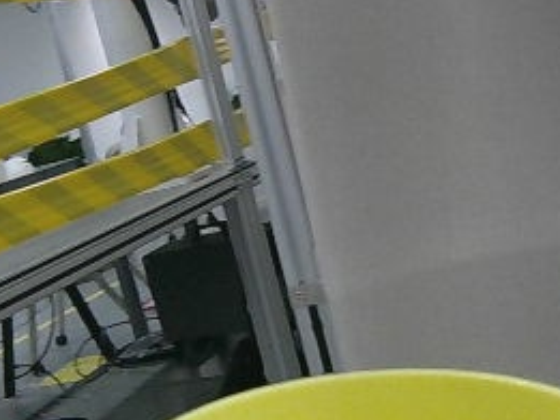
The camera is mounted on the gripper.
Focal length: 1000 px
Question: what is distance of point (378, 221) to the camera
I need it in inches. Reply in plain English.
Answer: It's 33.6 in away.

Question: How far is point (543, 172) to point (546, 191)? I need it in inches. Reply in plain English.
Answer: Around 0.6 in, point to point.

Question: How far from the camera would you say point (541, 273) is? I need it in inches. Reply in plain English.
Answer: 32.4 in from the camera.

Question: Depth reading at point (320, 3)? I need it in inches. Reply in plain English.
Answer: About 32.5 in from the camera.

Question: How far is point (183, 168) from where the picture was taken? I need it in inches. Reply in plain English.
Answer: Close to 84.0 in.

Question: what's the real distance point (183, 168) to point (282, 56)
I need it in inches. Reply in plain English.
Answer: ~51.5 in

